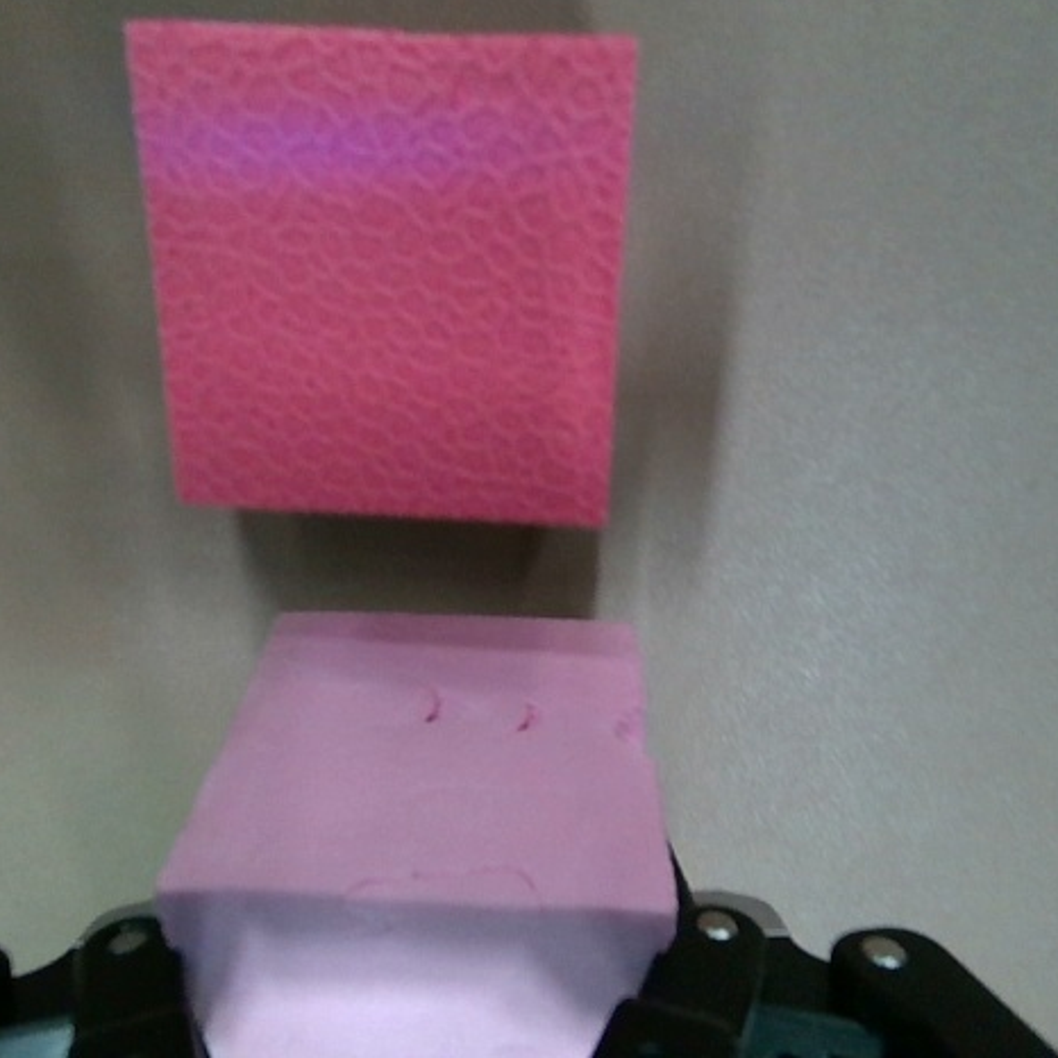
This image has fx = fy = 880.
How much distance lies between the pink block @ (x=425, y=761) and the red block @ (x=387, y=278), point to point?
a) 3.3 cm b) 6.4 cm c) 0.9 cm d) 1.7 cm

b) 6.4 cm

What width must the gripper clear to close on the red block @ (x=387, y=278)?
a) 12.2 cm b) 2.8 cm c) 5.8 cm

c) 5.8 cm

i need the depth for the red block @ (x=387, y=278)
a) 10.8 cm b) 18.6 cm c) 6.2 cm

a) 10.8 cm

